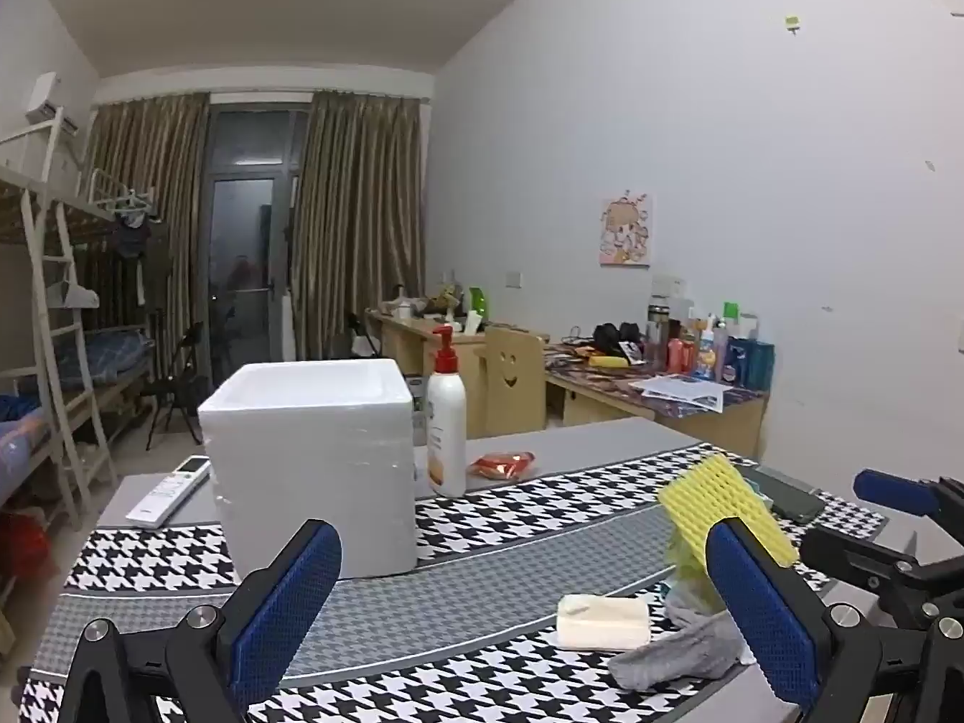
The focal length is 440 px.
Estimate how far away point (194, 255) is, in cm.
285.1
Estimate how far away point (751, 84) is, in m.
1.111
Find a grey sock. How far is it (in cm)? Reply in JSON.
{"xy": [684, 654], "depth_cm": 24.2}
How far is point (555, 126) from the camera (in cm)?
207.4
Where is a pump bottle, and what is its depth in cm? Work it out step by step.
Pixel: (446, 416)
Opposite edges: (444, 323), (448, 497)
Apparent size = sqrt((448 - 444)^2 + (497 - 323)^2) = 174 px
True size ≈ 20.3 cm
Depth = focal length * true size / apparent size = 440 * 20.3 / 174 = 51.3 cm
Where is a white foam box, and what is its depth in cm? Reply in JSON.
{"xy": [311, 467], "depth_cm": 30.9}
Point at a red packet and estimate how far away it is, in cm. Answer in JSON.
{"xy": [503, 465], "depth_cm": 57.1}
